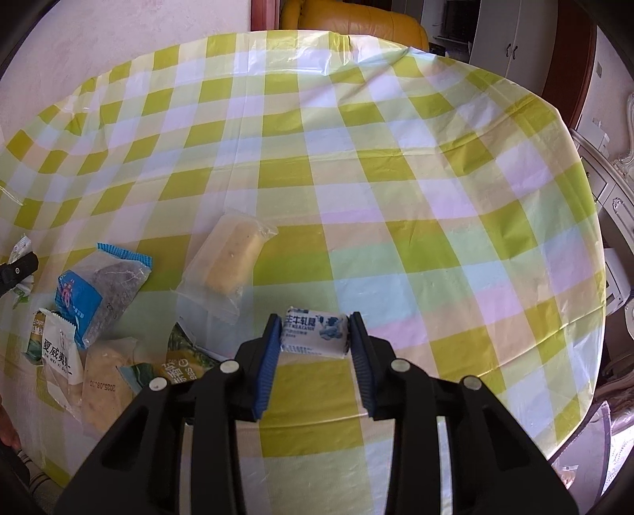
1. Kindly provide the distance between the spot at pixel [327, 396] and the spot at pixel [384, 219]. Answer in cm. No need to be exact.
Estimated: 15 centimeters.
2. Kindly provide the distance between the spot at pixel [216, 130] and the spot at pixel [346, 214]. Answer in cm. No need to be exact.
Estimated: 24 centimeters.
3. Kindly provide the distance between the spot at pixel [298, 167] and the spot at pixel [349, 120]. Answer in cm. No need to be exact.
Estimated: 12 centimeters.
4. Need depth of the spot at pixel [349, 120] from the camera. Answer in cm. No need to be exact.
30 centimeters or so.
